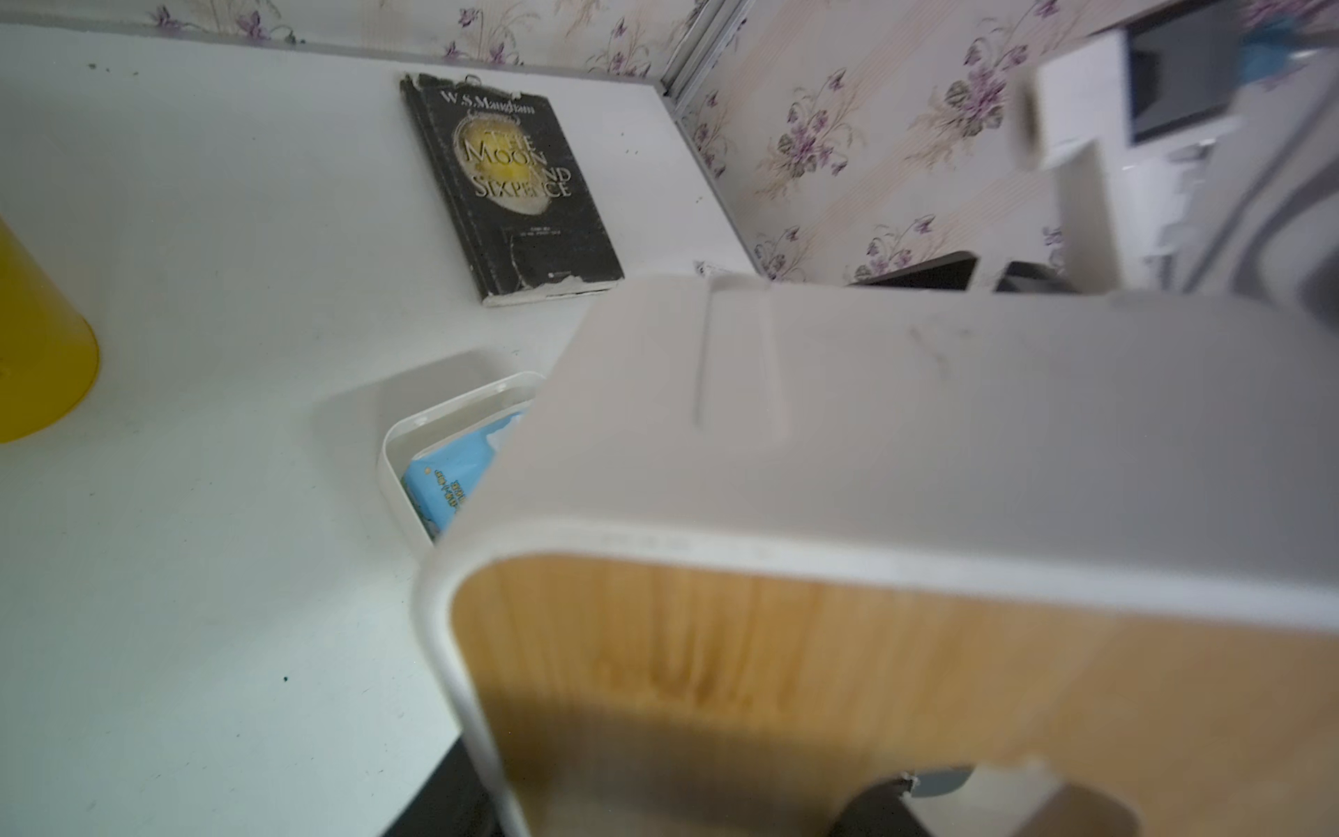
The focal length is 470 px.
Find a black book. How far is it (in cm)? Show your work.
Pixel: (537, 245)
Endpoints: (472, 77), (556, 296)
Span in the image = sqrt((556 - 472)^2 + (296 - 77)^2) = 235 px
True span ≈ 23.4 cm
Distance from the camera = focal length * true span / span in the image = 470 * 23.4 / 235 = 46.8 cm
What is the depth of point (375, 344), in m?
0.356
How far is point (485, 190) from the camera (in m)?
0.438
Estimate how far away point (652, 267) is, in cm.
55.5
